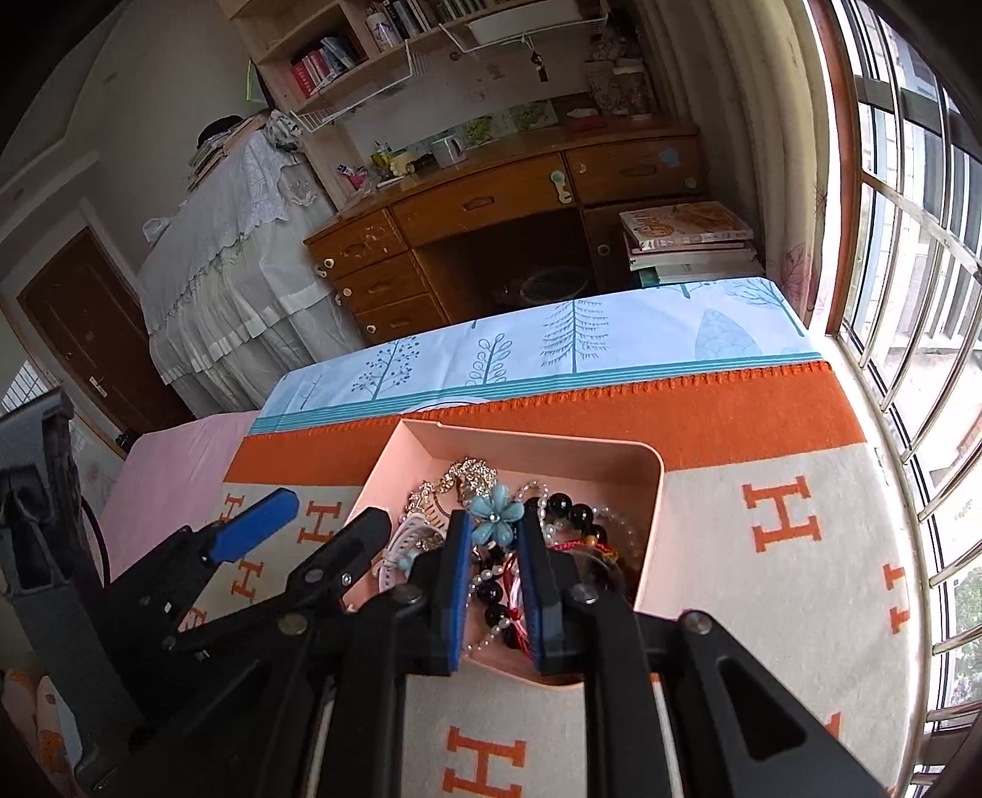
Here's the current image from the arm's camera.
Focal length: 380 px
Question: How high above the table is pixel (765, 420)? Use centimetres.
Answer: 0 centimeters

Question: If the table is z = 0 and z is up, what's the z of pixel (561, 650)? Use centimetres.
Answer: 13 centimeters

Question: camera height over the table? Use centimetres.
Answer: 21 centimeters

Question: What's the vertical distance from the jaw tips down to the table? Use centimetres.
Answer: 9 centimeters

